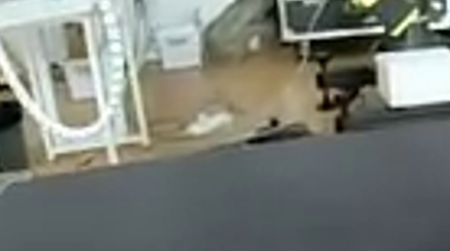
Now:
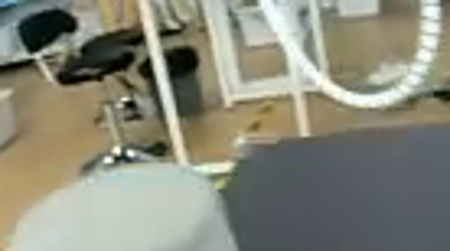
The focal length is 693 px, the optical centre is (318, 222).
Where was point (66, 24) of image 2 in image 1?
out of view
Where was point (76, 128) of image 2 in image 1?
out of view
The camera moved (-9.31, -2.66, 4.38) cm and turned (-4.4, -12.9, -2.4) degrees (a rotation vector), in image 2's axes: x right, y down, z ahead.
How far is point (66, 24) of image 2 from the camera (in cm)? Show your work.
Same point in image 1: out of view, so can't triangulate
Estimated depth ~ 252.2 cm
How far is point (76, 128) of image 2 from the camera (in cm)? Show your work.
Same point in image 1: out of view, so can't triangulate
Estimated depth ~ 298.8 cm
